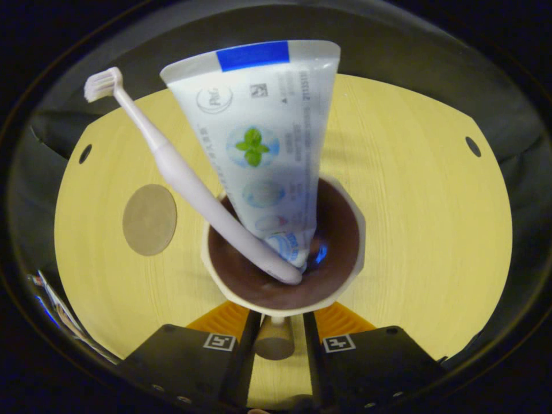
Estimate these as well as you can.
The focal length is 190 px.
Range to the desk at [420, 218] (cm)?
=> I'd estimate 18.5 cm.
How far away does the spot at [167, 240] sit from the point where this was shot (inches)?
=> Depth: 7.2 in.
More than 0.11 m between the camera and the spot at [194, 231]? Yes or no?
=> yes
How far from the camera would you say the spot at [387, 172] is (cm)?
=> It's roughly 20.6 cm from the lens.
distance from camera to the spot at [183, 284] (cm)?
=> 16.7 cm.
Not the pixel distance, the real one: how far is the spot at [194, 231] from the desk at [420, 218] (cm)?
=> Just about 27.2 cm.
